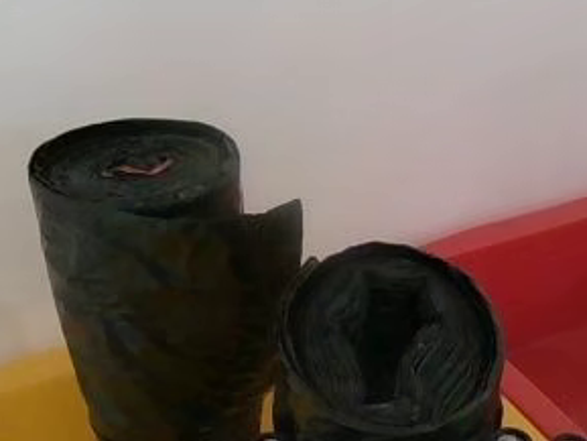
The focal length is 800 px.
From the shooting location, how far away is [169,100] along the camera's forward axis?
0.872 ft

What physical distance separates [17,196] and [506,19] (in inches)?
7.66

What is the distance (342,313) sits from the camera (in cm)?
15.2

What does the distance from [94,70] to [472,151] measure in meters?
0.16

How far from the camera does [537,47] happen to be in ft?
1.10

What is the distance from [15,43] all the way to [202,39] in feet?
0.18

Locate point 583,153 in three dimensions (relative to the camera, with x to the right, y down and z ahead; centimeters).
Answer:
(14.0, -3.2, 38.0)

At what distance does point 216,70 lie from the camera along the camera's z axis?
0.874 feet

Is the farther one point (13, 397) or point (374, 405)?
point (13, 397)

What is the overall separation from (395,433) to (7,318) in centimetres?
17.9

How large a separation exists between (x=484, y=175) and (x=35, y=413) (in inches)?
8.05

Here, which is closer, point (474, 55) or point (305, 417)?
point (305, 417)

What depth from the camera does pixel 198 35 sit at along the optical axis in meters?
0.26

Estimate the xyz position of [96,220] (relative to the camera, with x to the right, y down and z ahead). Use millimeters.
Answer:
(-42, 0, 175)

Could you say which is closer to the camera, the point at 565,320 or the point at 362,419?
the point at 362,419

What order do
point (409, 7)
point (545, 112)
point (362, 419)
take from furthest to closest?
point (545, 112) > point (409, 7) > point (362, 419)

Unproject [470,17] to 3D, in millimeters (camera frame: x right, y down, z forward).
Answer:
(68, -77, 309)

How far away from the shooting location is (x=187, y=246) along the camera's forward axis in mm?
176

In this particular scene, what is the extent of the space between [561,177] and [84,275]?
0.864ft

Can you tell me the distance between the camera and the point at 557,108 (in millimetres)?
357

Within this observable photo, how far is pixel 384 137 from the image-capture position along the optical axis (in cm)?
31.0

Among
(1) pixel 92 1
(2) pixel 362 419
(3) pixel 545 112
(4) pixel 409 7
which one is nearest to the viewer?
(2) pixel 362 419

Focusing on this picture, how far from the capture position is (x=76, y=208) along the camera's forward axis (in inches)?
6.91
